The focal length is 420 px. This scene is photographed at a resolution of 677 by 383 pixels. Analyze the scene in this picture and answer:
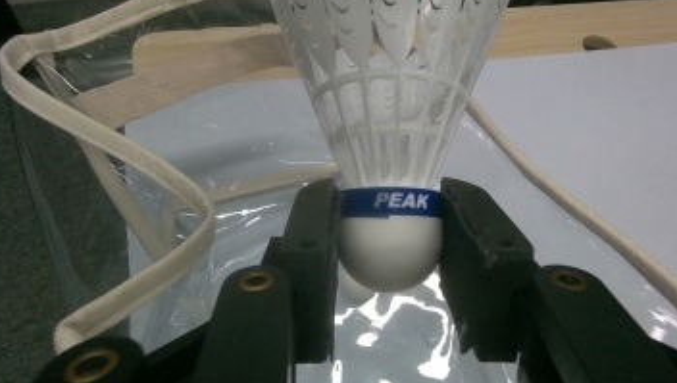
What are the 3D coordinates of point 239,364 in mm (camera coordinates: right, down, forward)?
(-13, 22, 54)

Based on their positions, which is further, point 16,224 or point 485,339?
point 16,224

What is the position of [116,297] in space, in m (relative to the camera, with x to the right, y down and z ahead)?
(-0.068, 0.032, 0.128)

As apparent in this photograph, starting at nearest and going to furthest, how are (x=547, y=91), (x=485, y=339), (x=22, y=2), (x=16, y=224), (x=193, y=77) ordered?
1. (x=485, y=339)
2. (x=193, y=77)
3. (x=547, y=91)
4. (x=16, y=224)
5. (x=22, y=2)

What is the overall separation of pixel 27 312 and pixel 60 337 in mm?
1022

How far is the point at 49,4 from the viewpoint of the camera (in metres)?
1.273

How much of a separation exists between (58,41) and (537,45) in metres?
0.499

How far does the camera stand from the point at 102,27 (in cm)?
23.9

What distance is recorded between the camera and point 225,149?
355 millimetres

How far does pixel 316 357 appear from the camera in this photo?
0.258 ft

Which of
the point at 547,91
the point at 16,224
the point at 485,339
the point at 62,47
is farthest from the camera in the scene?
the point at 16,224

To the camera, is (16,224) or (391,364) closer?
(391,364)

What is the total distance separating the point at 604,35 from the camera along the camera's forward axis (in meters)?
0.535

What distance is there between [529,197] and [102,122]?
340 mm

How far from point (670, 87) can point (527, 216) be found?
0.280 meters

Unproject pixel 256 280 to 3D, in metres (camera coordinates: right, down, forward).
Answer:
(-0.014, 0.015, 0.072)

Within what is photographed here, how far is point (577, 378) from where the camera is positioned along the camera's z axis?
0.054 meters

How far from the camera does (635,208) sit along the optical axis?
38.2 centimetres

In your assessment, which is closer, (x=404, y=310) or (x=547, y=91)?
(x=404, y=310)

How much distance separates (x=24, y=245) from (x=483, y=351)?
115.6 cm

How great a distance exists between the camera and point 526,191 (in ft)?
1.231

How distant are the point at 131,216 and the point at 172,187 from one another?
0.325 ft

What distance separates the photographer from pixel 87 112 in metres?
0.237
